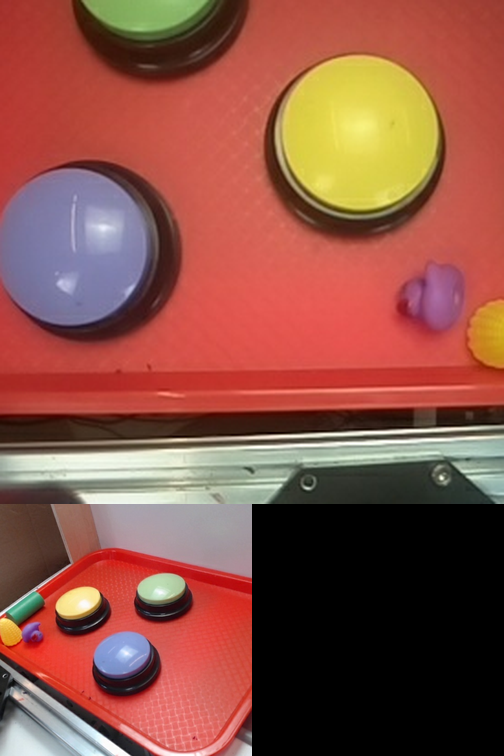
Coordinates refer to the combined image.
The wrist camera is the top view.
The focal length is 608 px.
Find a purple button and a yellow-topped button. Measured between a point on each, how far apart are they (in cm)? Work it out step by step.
Purple button: at (79, 246), depth ≈ 26.7 cm
Yellow-topped button: at (358, 140), depth ≈ 27.1 cm
Offset across the image ≈ 13.3 cm
Depth offset = 27.1 − 26.7 = 0.4 cm
Distance = √(offset across the image² + depth offset²) = √(13.3² + 0.4²) = 13.3 cm
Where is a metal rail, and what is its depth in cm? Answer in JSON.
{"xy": [237, 455], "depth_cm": 29.1}
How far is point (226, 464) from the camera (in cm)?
29.0
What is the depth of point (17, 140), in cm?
29.8
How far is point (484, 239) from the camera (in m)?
0.305
